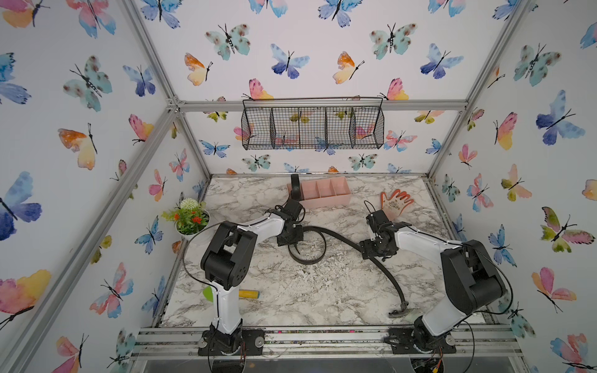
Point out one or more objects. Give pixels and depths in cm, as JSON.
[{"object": "aluminium front rail", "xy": [485, 342], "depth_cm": 76.6}]
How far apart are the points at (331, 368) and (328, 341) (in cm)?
7.3
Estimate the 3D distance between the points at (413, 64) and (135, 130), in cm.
100.3
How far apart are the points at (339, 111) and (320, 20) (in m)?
0.308
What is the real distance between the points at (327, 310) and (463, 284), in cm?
48.6
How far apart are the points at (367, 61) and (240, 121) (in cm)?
52.3
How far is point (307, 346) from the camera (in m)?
0.747
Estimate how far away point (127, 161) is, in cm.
73.7
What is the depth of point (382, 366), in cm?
71.4
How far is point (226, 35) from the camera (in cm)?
78.6
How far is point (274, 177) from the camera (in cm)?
124.5
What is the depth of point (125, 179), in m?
0.673
